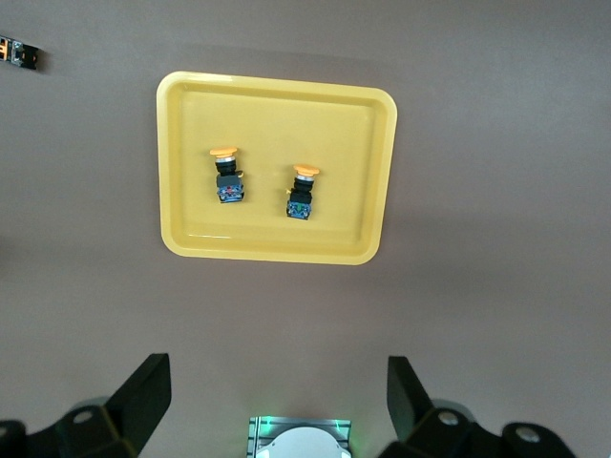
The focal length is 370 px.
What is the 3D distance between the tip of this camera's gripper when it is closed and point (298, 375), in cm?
55.0

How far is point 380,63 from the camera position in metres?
0.53

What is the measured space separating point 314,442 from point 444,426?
26.14 inches

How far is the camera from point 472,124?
1.831ft

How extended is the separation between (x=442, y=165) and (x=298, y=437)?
54.4 cm

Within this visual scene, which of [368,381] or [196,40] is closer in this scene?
[196,40]

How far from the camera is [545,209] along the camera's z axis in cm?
60.6

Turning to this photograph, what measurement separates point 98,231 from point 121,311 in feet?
0.47

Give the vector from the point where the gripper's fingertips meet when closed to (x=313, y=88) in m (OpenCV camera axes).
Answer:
(0.019, -0.258, 0.349)

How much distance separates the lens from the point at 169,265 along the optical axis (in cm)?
59.7

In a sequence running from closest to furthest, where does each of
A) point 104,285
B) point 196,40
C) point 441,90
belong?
point 196,40 → point 441,90 → point 104,285

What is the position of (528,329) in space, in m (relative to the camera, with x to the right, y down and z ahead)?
(0.406, 0.183, 0.674)

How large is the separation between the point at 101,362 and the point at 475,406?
70.5 cm

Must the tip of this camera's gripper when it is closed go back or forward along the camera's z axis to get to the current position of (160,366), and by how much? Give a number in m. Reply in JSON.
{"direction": "back", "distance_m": 0.024}

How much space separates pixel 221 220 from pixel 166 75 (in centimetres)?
22.1

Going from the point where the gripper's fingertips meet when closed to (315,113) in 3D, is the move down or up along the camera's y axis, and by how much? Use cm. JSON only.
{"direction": "up", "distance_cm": 23.2}

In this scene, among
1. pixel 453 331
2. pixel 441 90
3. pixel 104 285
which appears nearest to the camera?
pixel 441 90

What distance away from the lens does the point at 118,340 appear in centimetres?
63.1

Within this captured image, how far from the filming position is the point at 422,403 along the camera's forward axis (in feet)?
0.38

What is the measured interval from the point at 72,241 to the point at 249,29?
0.42 metres

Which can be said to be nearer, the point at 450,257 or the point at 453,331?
the point at 450,257

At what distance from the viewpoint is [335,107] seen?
54.1 cm

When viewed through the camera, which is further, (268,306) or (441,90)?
(268,306)

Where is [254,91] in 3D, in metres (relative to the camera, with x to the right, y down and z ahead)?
(-0.075, -0.194, 0.514)

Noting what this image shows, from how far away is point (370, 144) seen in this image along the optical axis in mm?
560

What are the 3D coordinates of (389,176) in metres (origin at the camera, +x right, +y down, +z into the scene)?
(0.126, -0.085, 0.574)

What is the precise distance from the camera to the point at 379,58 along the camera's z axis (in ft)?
1.72
